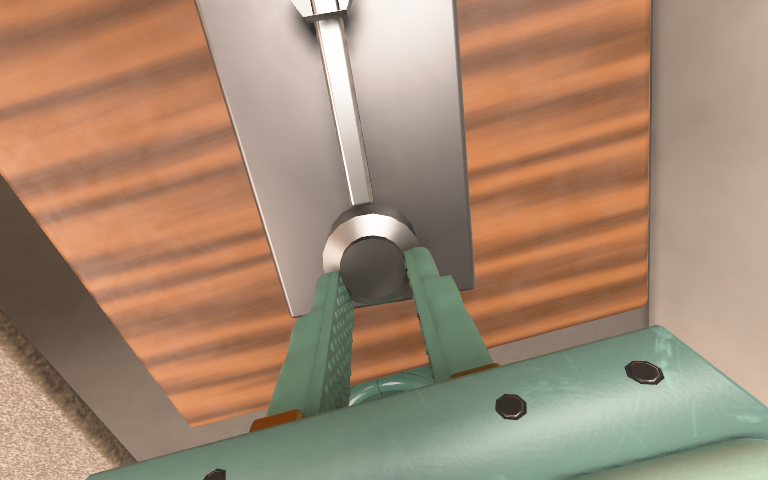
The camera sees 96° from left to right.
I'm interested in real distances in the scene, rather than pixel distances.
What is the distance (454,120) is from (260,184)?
0.09m

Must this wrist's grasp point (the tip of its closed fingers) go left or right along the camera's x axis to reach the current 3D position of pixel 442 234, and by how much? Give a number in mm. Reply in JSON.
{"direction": "right", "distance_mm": 31}

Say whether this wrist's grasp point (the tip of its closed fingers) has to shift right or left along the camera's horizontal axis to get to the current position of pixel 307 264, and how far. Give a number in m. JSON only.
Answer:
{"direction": "left", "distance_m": 0.035}

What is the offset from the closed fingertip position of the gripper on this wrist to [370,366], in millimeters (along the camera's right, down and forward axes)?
(-15, 153, 316)

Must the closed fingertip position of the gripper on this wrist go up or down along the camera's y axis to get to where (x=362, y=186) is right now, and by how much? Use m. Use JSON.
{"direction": "up", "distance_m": 0.039}

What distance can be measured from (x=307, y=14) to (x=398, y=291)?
11.3 cm

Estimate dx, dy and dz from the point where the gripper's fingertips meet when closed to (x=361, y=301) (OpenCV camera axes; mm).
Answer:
(-8, 11, 7)

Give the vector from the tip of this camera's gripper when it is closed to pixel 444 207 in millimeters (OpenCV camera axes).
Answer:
(31, -33, 12)

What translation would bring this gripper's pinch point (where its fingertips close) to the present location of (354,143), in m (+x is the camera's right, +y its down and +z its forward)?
(-0.009, -0.055, -0.017)

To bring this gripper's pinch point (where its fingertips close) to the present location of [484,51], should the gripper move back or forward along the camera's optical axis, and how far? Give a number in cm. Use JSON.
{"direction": "forward", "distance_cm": 17.5}

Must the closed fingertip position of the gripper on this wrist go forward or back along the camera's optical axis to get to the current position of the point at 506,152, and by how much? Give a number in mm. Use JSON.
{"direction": "forward", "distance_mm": 213}

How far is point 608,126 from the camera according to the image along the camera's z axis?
36.0cm

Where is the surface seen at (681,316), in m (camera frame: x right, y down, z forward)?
(1.040, 0.267, 1.211)

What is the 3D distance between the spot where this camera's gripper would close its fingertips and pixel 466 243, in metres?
0.05

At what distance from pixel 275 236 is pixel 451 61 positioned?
0.11 meters

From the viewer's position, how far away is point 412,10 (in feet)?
0.44

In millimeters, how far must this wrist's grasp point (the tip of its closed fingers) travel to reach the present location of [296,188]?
55

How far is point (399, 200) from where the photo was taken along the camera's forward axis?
162 millimetres

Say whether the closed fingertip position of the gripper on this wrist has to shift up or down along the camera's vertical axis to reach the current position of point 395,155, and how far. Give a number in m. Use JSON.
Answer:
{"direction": "up", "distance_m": 0.055}

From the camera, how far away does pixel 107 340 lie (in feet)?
4.27
